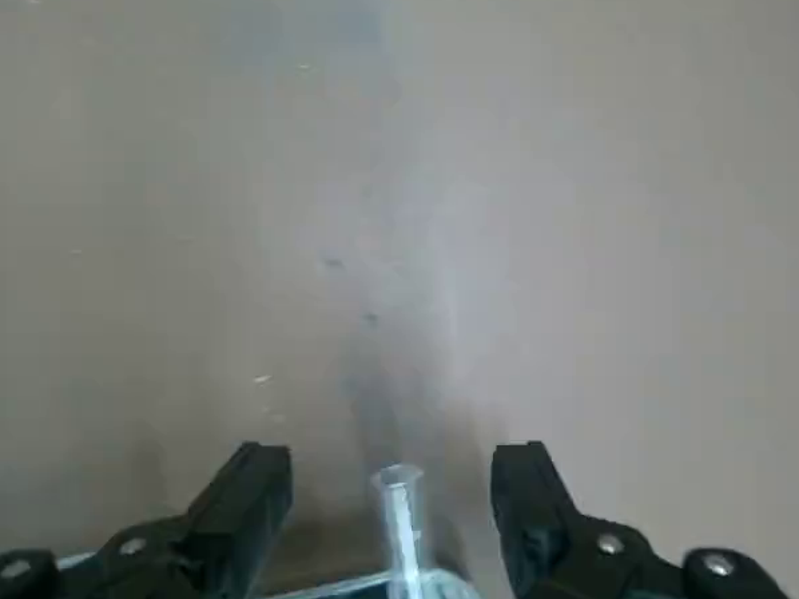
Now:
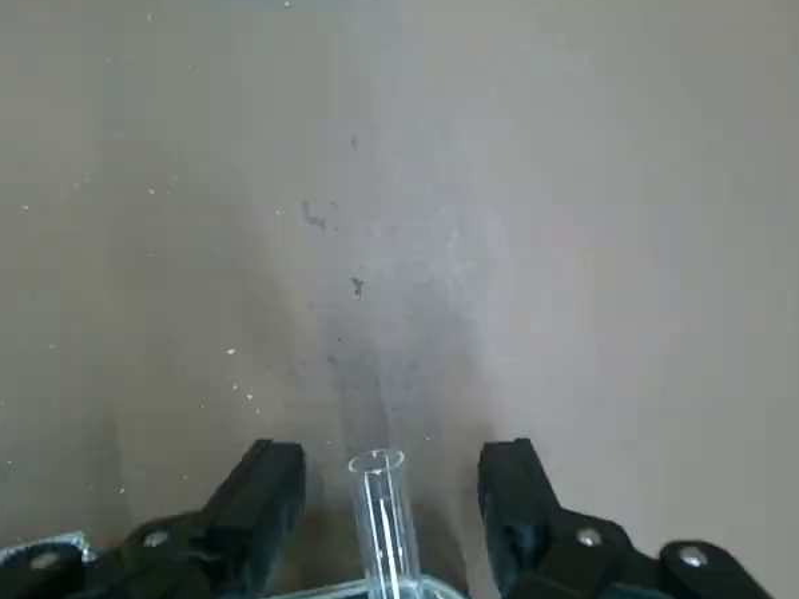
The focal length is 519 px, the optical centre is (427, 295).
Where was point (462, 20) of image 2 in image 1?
[465, 83]
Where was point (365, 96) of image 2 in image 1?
[380, 151]
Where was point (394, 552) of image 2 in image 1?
[412, 553]
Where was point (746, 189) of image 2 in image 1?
[706, 233]
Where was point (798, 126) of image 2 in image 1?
[749, 179]
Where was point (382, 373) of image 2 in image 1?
[399, 395]
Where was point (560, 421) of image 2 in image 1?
[550, 434]
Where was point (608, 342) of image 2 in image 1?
[590, 366]
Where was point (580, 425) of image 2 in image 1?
[566, 437]
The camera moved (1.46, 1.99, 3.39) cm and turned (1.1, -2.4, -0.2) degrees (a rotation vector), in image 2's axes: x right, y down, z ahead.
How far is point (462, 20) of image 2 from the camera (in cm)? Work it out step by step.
Match in image 1: (465, 83)
Lens distortion: small
Corrected for the turn = (465, 83) rotated by (-1.1, 2.4, 0.2) degrees = (487, 94)
Disparity in y = 94 - 20 = 74 px
Pixels from centre = 94 - 295 = -201 px
Depth = (focal length * move down - pixels from centre * move ahead) / disparity = (519 * 1.99 - (-201) * 3.39) / 74 = (1032.81 - (-681.39)) / 74 = 1714.2 / 74 = 23.2 cm
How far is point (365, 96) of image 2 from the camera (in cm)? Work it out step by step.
Match in image 1: (380, 151)
Lens distortion: small
Corrected for the turn = (380, 151) rotated by (-1.1, 2.4, 0.2) degrees = (403, 162)
Disparity in y = 162 - 96 = 66 px
Pixels from centre = 162 - 295 = -133 px
Depth = (focal length * move down - pixels from centre * move ahead) / disparity = (519 * 1.99 - (-133) * 3.39) / 66 = (1032.81 - (-450.87)) / 66 = 1483.68 / 66 = 22.5 cm
